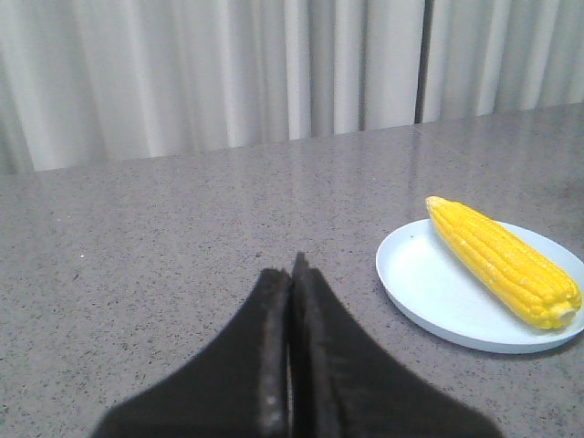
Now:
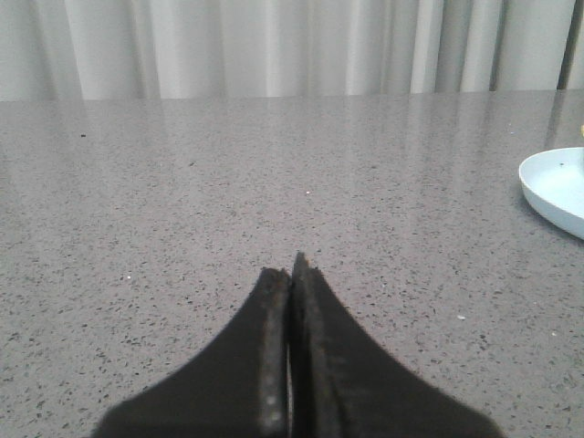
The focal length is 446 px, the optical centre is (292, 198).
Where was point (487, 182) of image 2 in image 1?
[355, 264]
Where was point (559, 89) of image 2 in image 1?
[416, 124]
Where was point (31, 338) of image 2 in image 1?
out of view
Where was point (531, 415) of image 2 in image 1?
out of view
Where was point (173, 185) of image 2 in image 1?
[61, 315]
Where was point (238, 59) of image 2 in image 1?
[115, 124]
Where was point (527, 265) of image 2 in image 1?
hidden
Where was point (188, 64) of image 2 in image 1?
[61, 136]
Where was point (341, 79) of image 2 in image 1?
[224, 133]
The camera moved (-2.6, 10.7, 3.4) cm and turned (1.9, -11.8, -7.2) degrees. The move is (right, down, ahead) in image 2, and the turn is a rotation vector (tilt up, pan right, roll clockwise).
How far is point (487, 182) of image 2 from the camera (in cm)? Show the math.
Match in image 1: (355, 264)
Lens distortion: small
Corrected for the turn = (355, 264) rotated by (-1.9, 11.8, 7.2) degrees = (443, 297)
Shift in y = 297 − 182 = 115 px
Pixels from centre = 297 − 198 = 99 px
Depth = (focal length × move down − pixels from centre × move ahead) / shift = (446 × 10.7 − 99 × 3.4) / 115 = (4772.2 − 336.6) / 115 = 4435.6 / 115 = 38.6 cm
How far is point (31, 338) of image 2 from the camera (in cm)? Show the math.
Match in image 1: out of view, so can't triangulate
Estimated depth ≈ 22.4 cm
